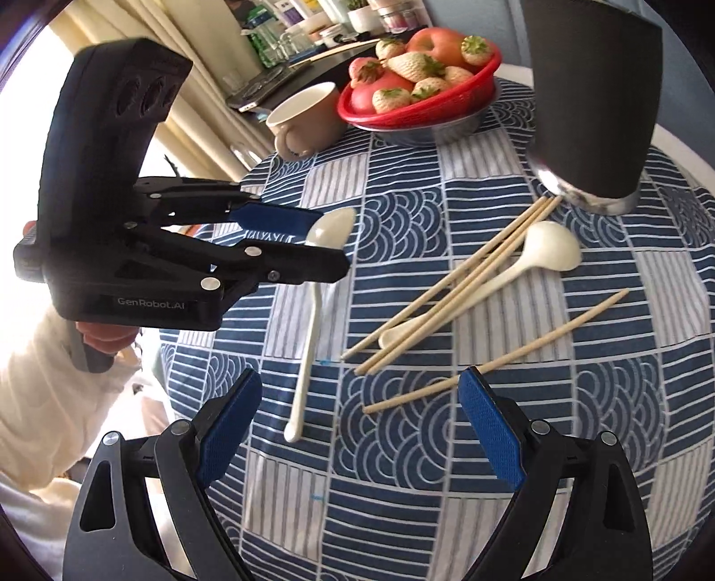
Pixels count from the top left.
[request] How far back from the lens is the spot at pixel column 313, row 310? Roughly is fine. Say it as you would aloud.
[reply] Two hundred six millimetres.
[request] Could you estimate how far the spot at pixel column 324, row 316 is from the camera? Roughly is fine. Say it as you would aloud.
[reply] Two hundred one millimetres.
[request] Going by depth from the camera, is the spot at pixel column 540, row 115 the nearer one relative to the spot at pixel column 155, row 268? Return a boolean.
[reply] False
